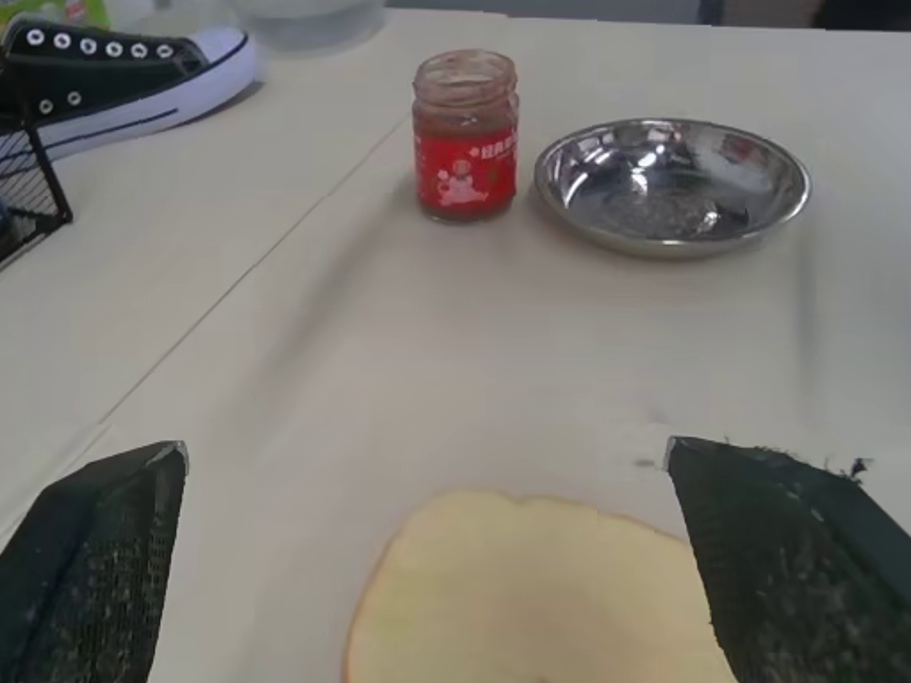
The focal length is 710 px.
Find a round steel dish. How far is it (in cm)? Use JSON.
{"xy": [672, 182], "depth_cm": 40.1}
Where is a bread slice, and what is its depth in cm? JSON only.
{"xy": [585, 655], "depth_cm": 20.8}
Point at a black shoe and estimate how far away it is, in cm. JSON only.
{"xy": [138, 68], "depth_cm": 52.4}
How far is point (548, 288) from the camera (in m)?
0.355
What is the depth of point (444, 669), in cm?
21.0
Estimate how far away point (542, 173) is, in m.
0.393
